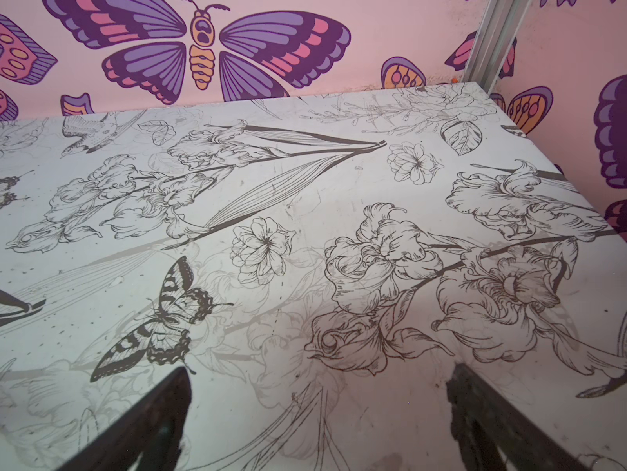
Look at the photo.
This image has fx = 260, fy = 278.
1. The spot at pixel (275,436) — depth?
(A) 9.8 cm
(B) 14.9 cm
(B) 14.9 cm
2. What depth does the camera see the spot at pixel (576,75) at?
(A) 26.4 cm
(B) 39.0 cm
(A) 26.4 cm
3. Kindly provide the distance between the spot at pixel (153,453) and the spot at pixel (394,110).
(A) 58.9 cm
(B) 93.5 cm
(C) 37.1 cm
(C) 37.1 cm
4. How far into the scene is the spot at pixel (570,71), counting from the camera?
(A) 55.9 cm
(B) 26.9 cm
(B) 26.9 cm
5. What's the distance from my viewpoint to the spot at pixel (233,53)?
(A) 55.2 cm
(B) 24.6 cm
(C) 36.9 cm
(C) 36.9 cm
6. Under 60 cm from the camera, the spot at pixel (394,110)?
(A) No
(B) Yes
(B) Yes
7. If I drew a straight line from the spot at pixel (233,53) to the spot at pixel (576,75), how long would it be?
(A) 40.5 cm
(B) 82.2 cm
(A) 40.5 cm
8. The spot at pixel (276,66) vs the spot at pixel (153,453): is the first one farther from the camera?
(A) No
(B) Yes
(B) Yes
